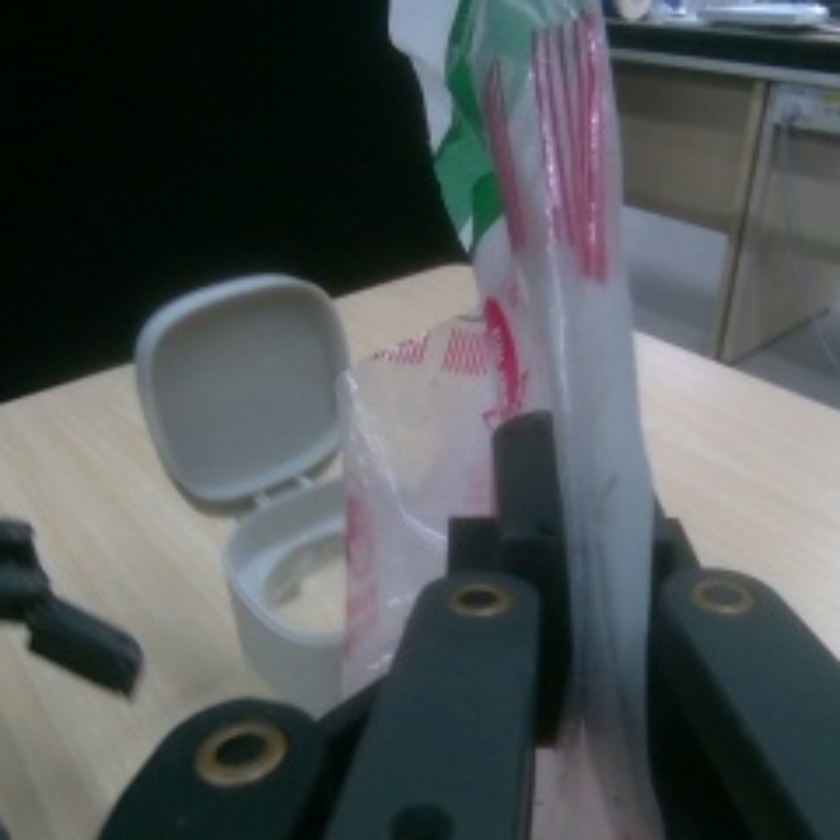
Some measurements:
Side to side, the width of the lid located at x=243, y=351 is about 0.07 metres.
